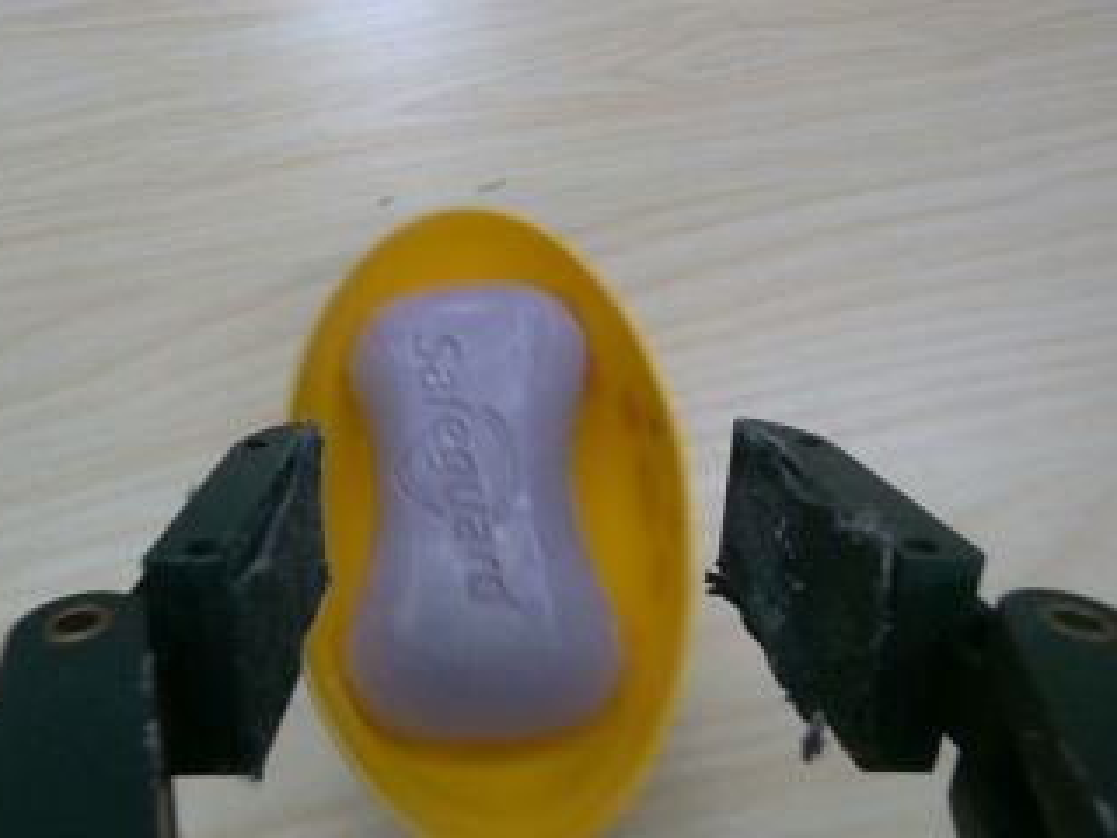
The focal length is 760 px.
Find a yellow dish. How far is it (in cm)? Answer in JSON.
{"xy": [532, 787], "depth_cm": 13.7}
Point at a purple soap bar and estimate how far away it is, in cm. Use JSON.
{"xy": [483, 637], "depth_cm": 13.1}
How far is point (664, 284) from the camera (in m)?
0.226
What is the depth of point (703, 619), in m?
0.188
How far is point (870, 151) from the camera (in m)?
0.246
